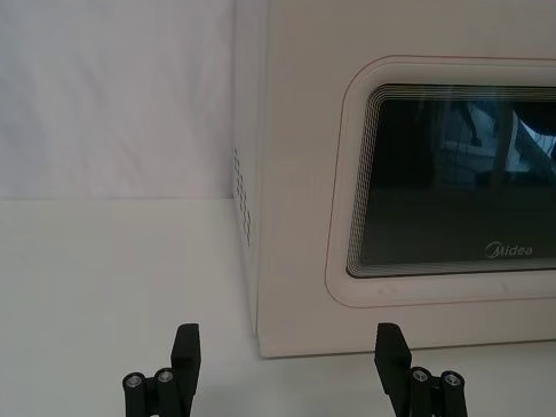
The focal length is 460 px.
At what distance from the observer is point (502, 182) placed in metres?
0.28

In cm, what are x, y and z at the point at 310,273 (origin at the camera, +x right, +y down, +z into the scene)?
(2.0, 4.0, 28.4)

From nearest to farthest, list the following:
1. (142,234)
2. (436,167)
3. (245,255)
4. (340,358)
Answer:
(436,167) → (340,358) → (245,255) → (142,234)

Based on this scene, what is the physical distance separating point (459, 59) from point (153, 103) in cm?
37.3

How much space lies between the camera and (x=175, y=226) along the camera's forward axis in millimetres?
501

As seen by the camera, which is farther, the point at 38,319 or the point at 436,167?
the point at 38,319

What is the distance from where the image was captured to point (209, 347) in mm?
328

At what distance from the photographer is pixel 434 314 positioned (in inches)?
12.42

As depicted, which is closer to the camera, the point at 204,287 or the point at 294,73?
the point at 294,73

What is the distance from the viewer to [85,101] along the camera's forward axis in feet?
1.66

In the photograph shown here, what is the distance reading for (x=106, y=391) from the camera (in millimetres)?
287

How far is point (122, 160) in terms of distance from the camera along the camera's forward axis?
21.46 inches

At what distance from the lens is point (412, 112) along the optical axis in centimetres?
25.0

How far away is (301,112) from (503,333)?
22.7 cm

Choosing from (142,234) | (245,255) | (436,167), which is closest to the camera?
(436,167)

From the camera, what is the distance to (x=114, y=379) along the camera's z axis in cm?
29.5

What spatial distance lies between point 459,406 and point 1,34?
0.53 metres

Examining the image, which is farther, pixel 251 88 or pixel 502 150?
pixel 251 88

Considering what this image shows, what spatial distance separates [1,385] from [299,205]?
221 millimetres

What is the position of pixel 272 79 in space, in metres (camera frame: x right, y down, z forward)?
(-0.003, -0.065, 0.226)

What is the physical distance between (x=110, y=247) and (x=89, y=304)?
0.10m

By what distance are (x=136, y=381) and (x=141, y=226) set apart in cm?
36.5

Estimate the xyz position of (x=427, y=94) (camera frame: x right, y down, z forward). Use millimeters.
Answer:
(81, -62, 245)
